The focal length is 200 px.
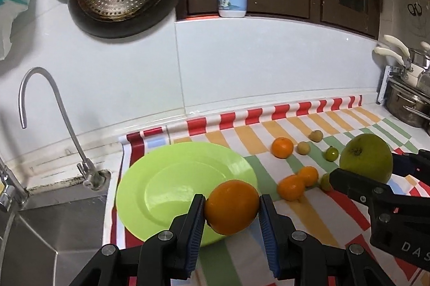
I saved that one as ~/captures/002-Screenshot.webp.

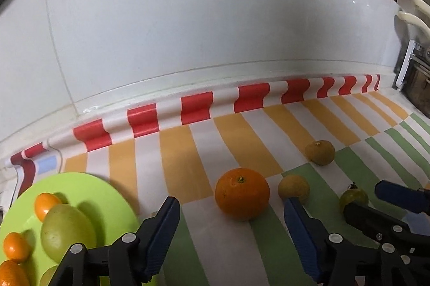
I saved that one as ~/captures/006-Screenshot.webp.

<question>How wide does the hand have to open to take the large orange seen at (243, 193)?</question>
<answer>4.2 centimeters</answer>
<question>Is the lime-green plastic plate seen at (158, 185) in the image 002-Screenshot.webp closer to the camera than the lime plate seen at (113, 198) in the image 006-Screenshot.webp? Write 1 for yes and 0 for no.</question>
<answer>0</answer>
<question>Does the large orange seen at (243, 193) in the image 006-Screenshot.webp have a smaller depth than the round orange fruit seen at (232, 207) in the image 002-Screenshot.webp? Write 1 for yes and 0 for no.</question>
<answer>0</answer>
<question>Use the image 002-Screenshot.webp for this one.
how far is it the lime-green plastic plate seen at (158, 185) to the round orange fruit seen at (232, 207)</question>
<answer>23.2 centimeters</answer>
